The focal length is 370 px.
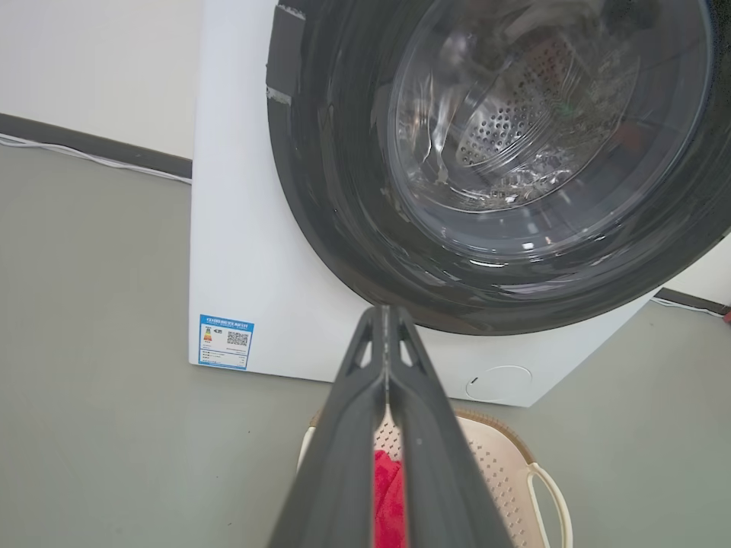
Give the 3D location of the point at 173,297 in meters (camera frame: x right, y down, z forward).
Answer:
(-0.309, 0.039, 0.615)

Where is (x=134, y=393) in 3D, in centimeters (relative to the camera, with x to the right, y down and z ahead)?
(-29.8, 15.4, 49.5)

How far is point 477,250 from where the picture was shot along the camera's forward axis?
42.0 centimetres

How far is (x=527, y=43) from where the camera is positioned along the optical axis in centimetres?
31.0

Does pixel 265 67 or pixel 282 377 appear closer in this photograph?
pixel 265 67

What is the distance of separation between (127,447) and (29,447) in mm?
98

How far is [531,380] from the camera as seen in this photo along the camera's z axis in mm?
601

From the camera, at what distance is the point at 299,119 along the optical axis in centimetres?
28.6

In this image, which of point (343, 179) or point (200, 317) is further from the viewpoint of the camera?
point (200, 317)

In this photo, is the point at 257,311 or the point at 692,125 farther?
the point at 257,311

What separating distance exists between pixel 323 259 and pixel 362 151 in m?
0.12

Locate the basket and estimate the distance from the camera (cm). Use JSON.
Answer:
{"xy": [499, 465], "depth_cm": 46.6}

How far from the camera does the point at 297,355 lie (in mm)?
514

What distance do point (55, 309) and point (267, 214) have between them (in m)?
0.41

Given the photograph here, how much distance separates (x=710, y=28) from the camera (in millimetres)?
263

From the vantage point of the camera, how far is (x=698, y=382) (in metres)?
0.83

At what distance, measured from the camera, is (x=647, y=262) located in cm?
39.9

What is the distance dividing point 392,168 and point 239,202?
15.0 centimetres
